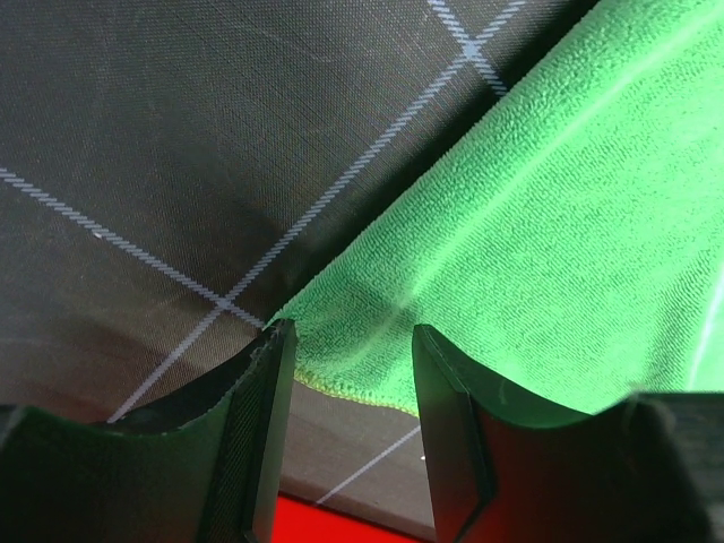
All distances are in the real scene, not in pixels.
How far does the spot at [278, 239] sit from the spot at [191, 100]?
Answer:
0.045 meters.
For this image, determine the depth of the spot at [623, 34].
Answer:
0.110 meters.
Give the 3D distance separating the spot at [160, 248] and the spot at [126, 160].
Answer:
0.027 meters.
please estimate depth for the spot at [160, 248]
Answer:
0.129 meters.
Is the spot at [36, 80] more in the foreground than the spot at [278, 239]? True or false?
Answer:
True.
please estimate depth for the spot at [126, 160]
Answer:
0.114 meters.
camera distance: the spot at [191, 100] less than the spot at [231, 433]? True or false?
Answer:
False.
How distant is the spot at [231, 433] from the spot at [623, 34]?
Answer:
0.128 meters.
